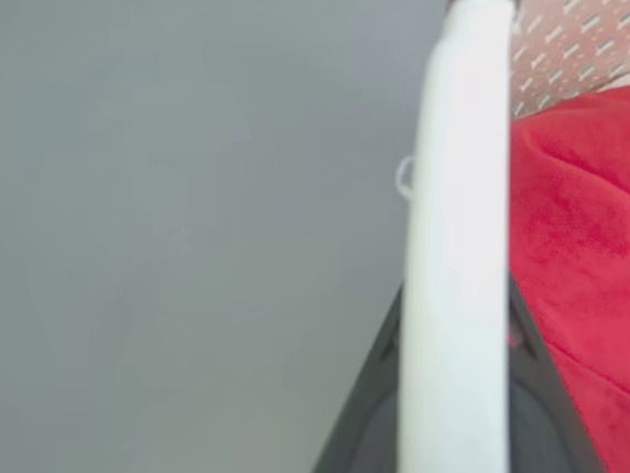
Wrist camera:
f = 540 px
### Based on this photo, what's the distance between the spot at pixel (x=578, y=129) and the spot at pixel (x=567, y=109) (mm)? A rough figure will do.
14 mm

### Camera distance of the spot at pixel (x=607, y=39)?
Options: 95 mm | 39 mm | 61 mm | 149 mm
149 mm

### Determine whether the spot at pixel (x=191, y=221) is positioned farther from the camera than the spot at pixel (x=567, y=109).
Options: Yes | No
Yes

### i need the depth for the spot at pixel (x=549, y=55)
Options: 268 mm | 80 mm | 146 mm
146 mm

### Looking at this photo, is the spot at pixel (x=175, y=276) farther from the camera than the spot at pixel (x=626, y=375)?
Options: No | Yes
Yes

